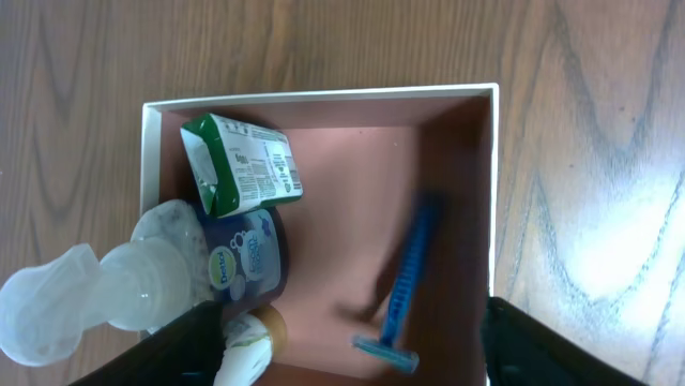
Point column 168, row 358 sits 6.8 centimetres from the camera.
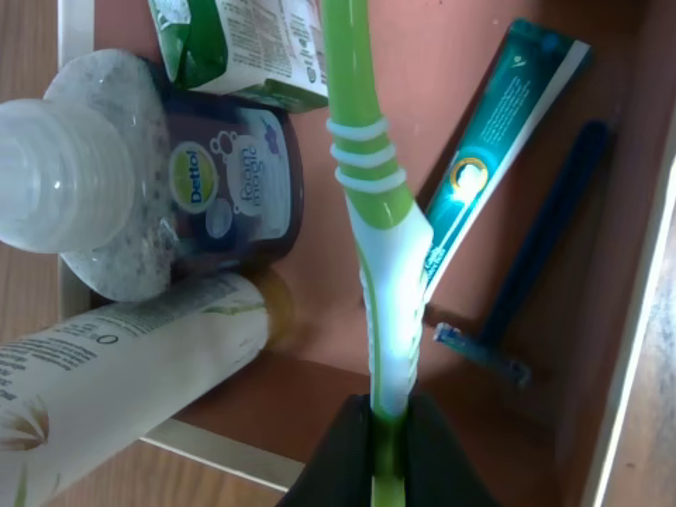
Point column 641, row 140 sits 13.0 centimetres from the camera.
